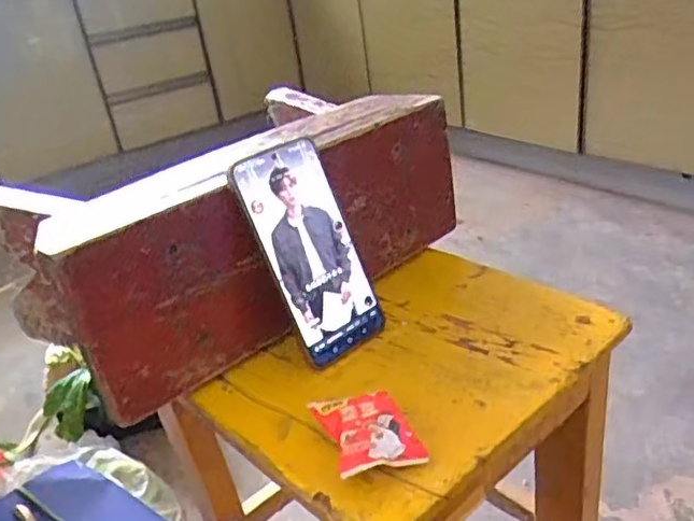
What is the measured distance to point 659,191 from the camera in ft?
7.784

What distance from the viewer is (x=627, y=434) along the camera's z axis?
3.497ft

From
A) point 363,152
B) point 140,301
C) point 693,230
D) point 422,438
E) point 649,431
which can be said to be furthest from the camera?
point 693,230

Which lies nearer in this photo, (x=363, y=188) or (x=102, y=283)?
(x=102, y=283)

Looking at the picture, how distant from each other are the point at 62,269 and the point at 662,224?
1925 mm

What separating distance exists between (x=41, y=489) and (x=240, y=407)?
0.530 meters

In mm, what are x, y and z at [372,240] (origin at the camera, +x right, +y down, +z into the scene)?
(25, -19, 609)

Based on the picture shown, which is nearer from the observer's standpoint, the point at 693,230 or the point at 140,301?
the point at 140,301

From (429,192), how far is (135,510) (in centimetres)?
54.4

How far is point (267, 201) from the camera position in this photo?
465 millimetres

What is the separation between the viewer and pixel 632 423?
1.086m

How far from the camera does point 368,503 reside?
0.367 metres

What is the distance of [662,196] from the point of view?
2293mm

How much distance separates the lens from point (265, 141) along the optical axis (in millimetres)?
538

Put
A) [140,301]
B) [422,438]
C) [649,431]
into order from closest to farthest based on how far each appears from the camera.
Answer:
[422,438] < [140,301] < [649,431]

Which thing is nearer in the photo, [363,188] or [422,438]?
[422,438]

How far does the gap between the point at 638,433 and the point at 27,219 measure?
3.210ft

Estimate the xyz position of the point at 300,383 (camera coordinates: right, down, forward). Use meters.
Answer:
(-0.034, 0.090, 0.477)

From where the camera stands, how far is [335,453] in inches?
15.62

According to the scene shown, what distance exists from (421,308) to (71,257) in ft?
0.894

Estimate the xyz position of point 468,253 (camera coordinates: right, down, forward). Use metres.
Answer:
(0.427, -0.025, 2.250)

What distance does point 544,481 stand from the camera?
22.43 inches

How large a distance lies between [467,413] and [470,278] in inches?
7.32
